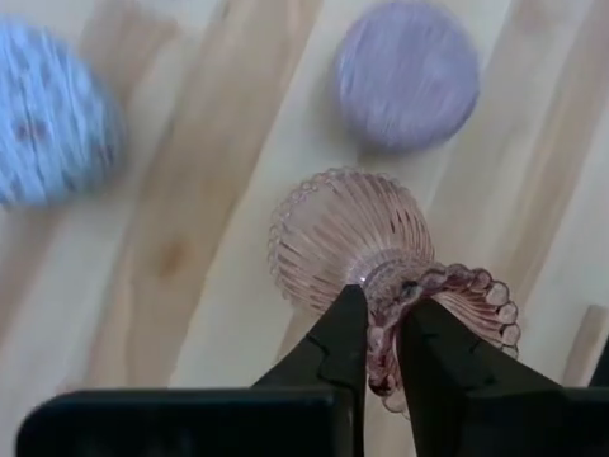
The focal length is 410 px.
depth of the point at (192,206) (inches): 8
the point at (593,215) z distance from camera (inches): 9
closer: the point at (251,46) or the point at (9,88): point at (9,88)
the point at (270,354) distance to camera (inches): 8
camera proximity the point at (246,193) vs the point at (432,37): point at (432,37)
measured distance the point at (9,88) to the point at (270,354) (inches): 6
